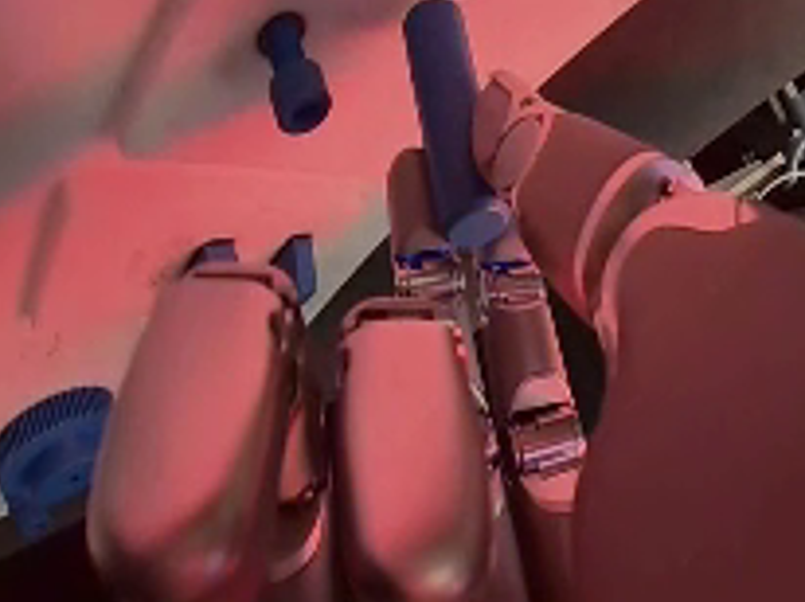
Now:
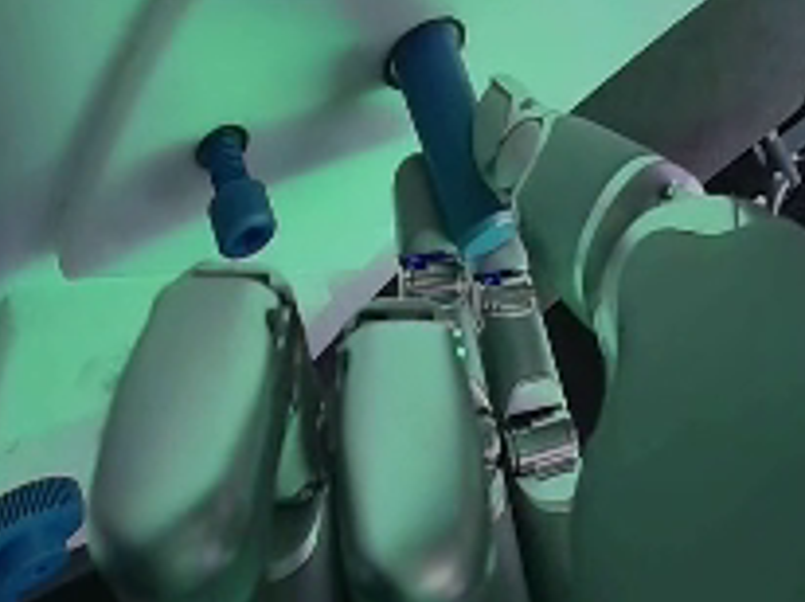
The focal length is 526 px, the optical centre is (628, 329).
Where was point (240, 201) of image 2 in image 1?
[296, 81]
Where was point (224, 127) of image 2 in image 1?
[284, 13]
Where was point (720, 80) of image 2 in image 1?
[742, 18]
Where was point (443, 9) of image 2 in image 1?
out of view
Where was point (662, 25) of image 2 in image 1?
out of view
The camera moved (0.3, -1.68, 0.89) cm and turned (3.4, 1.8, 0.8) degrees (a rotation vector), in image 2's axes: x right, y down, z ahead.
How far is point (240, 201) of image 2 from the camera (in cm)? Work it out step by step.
Match in image 1: (296, 81)
Lens distortion: too large to triangulate
Depth ≈ 8.8 cm
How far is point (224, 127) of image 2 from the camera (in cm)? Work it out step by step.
Match in image 1: (284, 13)
Lens distortion: too large to triangulate
Depth ≈ 8.7 cm
